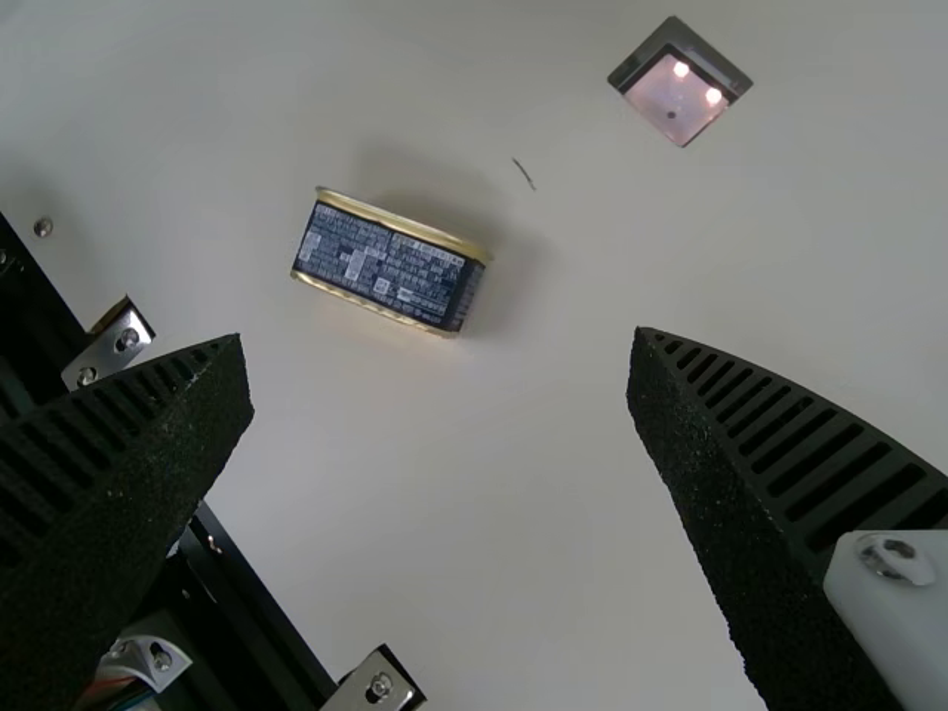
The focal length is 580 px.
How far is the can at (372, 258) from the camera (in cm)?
30.6
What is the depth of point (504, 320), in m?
0.332
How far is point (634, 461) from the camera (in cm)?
31.2
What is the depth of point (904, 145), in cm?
29.3
